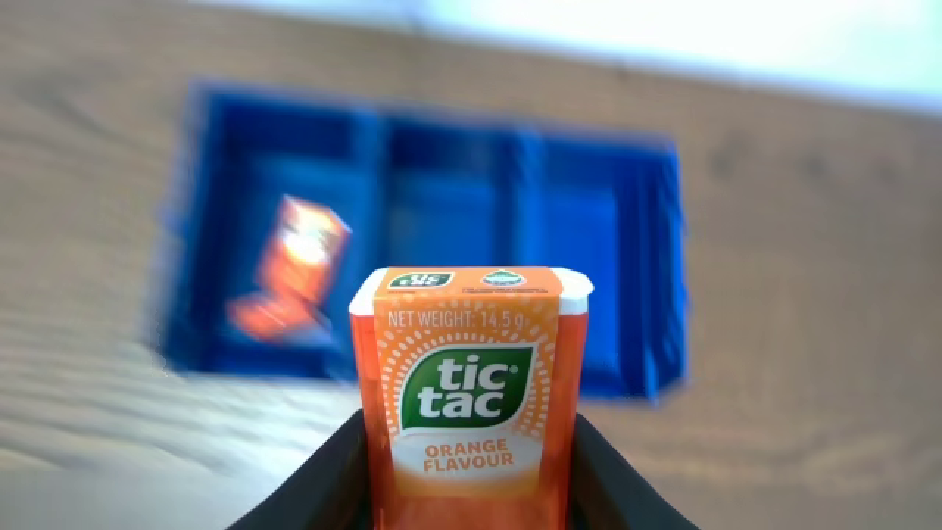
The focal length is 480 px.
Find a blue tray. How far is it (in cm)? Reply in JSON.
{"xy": [457, 190], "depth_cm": 36.9}
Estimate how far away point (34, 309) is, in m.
0.307
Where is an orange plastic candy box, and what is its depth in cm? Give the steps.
Position in the image: (468, 333)
Opposite edges: (362, 398), (576, 398)
Span in pixels = 576 - 362 = 214 px
Actual span ≈ 3.3 cm
Distance from the camera = focal length · actual span / span in pixels = 480 · 3.3 / 214 = 7.4 cm
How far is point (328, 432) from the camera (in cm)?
32.0
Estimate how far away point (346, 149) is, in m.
0.329
